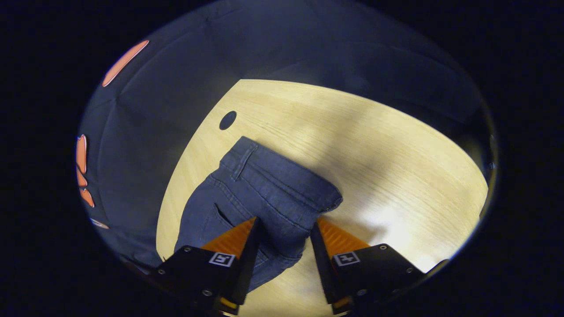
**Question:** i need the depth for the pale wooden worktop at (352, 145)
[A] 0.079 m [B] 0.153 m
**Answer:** [B]

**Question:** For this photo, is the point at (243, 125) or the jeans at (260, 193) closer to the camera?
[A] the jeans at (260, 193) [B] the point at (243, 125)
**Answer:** [A]

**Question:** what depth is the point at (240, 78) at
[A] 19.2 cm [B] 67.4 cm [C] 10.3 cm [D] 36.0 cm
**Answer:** [D]

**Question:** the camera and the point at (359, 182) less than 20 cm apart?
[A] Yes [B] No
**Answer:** [A]

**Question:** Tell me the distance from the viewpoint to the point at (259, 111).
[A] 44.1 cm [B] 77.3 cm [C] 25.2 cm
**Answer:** [C]

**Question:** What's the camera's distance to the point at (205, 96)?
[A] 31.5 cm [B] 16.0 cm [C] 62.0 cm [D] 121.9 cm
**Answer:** [A]

